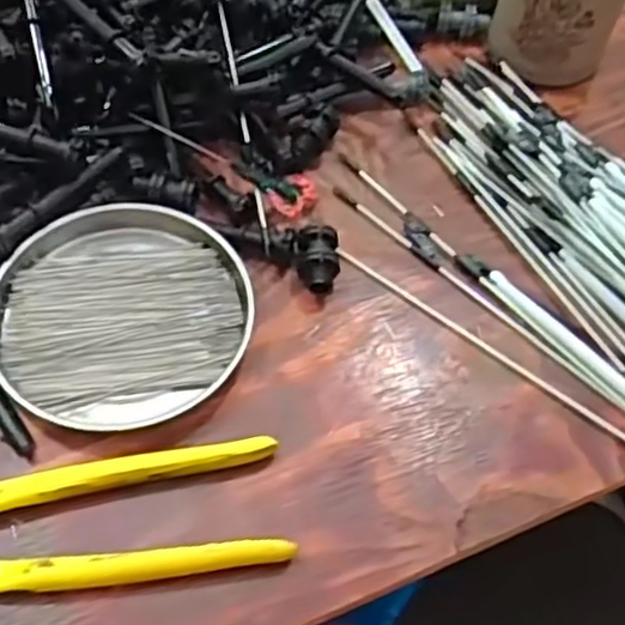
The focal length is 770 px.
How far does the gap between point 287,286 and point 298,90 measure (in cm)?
15.4

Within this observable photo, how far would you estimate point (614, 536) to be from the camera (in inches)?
46.84

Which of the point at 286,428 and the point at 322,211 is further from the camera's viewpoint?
the point at 322,211

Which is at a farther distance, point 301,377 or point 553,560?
point 553,560

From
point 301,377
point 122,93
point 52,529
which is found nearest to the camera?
point 52,529

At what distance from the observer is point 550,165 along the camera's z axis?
0.477 m

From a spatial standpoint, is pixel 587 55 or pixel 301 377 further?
pixel 587 55

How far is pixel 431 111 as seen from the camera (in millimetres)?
514

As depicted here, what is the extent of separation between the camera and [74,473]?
35.9 cm

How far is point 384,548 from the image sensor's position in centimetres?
36.0

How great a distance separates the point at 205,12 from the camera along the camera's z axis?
504 mm

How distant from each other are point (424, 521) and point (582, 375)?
124mm

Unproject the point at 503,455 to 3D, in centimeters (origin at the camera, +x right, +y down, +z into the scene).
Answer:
(9.6, 7.2, 39.6)

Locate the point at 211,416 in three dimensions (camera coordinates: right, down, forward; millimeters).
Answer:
(-51, 52, 391)

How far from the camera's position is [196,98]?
451 millimetres

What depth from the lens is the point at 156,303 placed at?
417 millimetres

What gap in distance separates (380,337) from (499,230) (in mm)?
111

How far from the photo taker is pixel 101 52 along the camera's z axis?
0.436m

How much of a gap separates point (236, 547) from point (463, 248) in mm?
222

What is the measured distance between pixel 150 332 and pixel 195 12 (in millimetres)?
216

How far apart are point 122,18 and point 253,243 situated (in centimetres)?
17.0

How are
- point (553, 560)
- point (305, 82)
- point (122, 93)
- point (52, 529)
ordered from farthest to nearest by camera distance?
point (553, 560) → point (305, 82) → point (122, 93) → point (52, 529)

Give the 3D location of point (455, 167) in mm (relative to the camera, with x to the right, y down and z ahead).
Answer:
(91, -94, 493)
